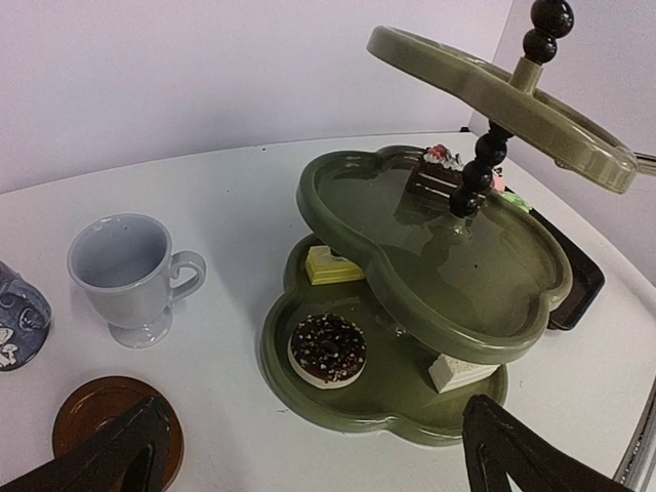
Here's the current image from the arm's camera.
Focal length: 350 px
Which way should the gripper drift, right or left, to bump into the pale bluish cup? left
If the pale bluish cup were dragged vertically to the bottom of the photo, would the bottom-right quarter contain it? no
